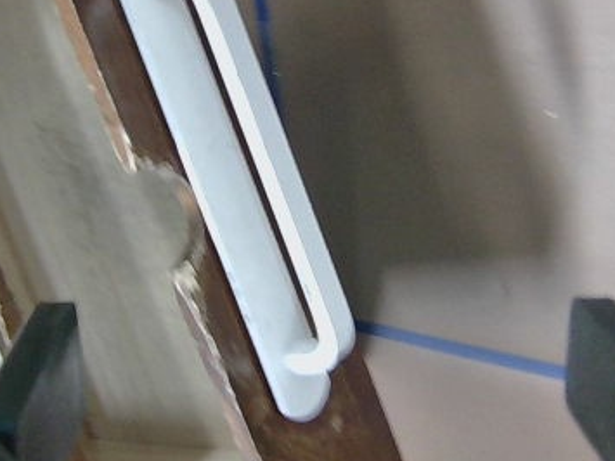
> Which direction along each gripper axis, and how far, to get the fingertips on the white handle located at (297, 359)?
0.2 cm to the left, then 7.7 cm down, then 12.3 cm forward
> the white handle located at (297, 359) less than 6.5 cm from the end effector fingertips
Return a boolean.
false
